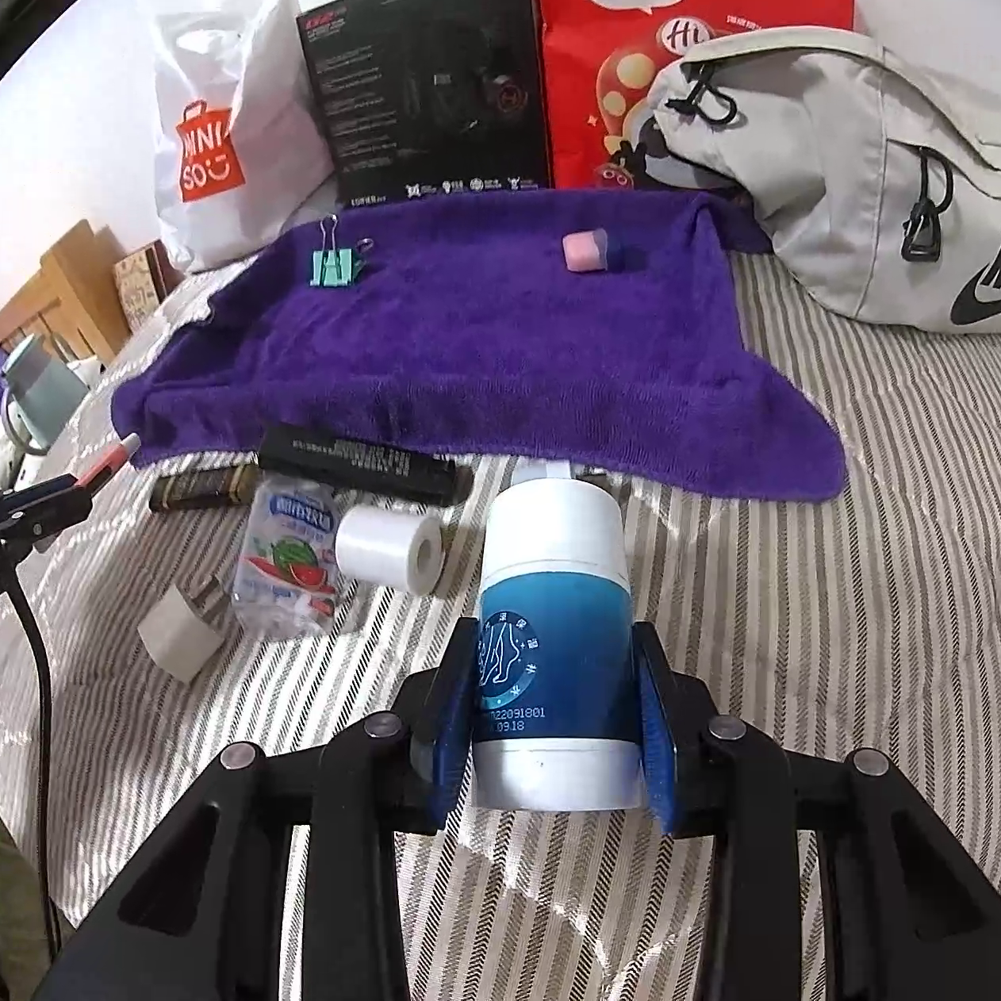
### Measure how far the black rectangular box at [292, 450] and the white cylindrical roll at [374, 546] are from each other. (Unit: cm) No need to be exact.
5

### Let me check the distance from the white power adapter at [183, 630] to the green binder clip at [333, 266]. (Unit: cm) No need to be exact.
27

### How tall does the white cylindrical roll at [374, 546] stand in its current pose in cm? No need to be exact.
3

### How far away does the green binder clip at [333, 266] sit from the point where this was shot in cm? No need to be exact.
29

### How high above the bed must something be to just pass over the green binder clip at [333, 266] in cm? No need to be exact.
3

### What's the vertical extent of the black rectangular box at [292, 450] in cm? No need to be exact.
4

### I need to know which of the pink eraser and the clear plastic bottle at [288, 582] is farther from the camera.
pink eraser

